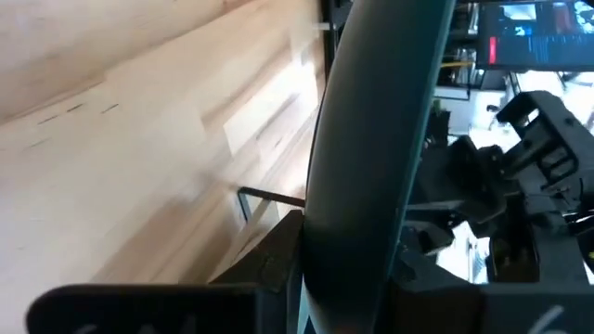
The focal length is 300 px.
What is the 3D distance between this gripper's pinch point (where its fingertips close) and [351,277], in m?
0.036

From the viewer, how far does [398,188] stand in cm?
6.5

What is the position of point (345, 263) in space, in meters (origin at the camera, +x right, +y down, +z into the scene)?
(0.012, 0.023, 0.075)

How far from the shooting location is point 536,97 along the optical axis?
198 mm

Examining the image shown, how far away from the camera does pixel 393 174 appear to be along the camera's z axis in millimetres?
65

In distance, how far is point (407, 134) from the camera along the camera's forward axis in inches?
2.44

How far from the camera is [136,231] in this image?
233 mm

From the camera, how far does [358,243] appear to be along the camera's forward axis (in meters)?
0.072

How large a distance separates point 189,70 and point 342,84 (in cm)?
21.7

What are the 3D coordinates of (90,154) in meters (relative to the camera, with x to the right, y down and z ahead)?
(-0.130, -0.009, 0.189)

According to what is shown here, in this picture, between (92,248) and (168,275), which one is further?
(168,275)

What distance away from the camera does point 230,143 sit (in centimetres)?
33.2

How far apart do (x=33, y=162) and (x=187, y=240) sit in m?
0.154

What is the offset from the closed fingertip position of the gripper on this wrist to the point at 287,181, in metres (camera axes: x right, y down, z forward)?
(-0.025, 0.002, 0.391)

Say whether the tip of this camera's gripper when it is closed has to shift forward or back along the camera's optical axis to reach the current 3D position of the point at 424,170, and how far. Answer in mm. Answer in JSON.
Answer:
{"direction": "forward", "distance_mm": 120}

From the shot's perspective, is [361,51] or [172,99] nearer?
[361,51]

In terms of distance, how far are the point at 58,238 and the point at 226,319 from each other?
0.655 feet

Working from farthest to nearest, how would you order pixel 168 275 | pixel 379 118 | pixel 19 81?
pixel 168 275 → pixel 19 81 → pixel 379 118

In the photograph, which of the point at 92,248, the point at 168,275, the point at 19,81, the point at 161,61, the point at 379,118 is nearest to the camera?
the point at 379,118

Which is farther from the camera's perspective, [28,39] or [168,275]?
[168,275]

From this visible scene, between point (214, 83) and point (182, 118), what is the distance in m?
0.054

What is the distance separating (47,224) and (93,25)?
0.120 m

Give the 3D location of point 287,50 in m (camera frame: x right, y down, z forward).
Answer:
(-0.012, -0.164, 0.416)

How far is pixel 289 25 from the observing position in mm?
408

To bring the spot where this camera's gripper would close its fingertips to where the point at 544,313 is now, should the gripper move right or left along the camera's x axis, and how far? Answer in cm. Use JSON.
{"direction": "right", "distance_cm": 1.9}

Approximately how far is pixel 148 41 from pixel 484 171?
259mm

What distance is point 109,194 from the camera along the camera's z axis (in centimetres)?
20.7
